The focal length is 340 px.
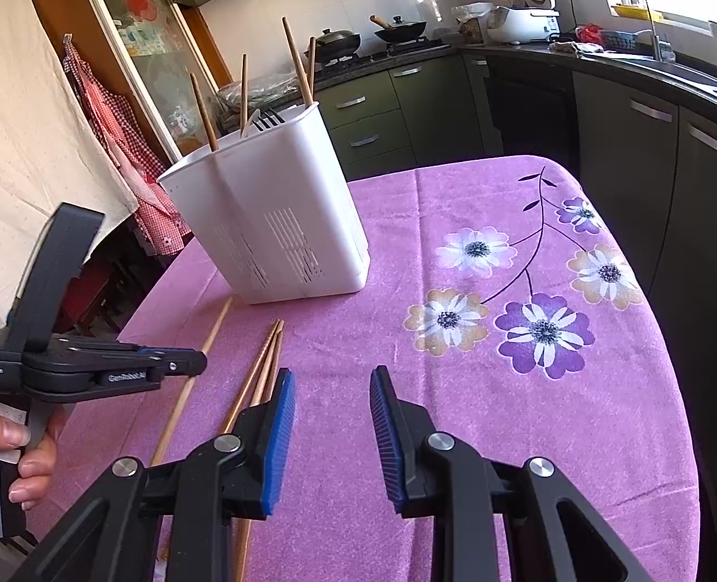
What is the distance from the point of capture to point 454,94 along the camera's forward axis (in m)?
1.496

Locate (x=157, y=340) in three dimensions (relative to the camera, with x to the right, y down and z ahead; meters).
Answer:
(-0.236, 0.058, 0.346)

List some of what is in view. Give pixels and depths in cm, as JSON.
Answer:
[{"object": "worktop", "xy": [522, 430], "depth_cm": 16.6}]

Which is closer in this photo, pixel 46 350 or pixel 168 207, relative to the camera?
pixel 46 350

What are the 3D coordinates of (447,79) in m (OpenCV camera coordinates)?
(0.477, -1.072, 1.444)

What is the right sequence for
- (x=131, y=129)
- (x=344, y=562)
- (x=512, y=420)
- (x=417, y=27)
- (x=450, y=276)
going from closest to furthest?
(x=344, y=562)
(x=512, y=420)
(x=450, y=276)
(x=131, y=129)
(x=417, y=27)

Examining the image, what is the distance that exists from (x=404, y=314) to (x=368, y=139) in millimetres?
1609

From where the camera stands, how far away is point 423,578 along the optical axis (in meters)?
0.121

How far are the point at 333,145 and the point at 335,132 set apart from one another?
2.83 inches

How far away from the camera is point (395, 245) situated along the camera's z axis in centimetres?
33.5

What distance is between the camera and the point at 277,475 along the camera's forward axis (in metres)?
0.075

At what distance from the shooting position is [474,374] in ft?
0.673

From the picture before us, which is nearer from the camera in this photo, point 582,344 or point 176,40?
point 582,344

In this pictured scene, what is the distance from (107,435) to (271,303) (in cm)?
22.8

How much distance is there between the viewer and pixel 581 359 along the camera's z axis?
18.3cm

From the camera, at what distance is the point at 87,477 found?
214 mm

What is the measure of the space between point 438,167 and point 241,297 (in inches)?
12.35

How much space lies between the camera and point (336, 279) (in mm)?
289
